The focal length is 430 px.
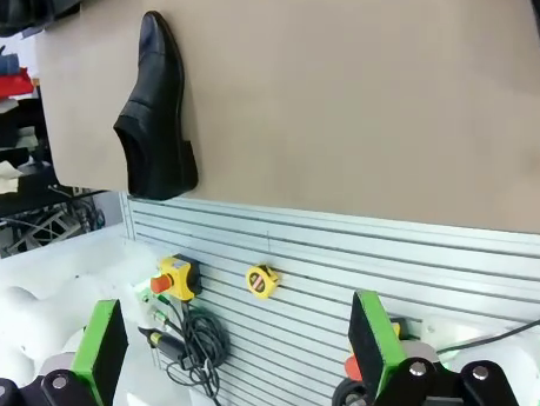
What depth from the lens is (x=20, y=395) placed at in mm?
89

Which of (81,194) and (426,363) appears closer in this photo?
(426,363)

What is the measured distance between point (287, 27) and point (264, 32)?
0.04m

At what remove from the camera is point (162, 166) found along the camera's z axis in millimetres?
566

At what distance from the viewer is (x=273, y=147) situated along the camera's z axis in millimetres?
509

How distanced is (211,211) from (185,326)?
0.31 metres

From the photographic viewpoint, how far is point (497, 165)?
0.34 metres

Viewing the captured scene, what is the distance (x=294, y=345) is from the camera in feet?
2.57

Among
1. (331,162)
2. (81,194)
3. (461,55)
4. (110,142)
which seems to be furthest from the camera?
(81,194)

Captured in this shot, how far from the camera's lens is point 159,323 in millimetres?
1016

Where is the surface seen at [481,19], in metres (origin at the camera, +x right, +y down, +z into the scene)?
(0.186, -0.154, 0.313)

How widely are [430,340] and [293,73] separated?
42.0cm

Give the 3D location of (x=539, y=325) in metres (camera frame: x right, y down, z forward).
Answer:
(0.349, 0.159, 0.459)

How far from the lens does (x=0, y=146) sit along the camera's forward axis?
1.60 m

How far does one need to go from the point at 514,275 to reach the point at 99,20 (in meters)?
0.79

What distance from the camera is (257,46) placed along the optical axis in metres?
0.48

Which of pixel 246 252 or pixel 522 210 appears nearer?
pixel 522 210

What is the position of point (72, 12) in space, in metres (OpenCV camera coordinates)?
(-0.404, -0.394, 0.755)

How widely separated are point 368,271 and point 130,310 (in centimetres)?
59.8

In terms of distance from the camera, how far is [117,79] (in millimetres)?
702

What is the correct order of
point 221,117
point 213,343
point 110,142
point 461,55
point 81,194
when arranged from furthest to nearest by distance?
point 81,194
point 213,343
point 110,142
point 221,117
point 461,55

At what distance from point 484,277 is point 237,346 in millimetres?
575

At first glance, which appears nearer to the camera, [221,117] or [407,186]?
[407,186]
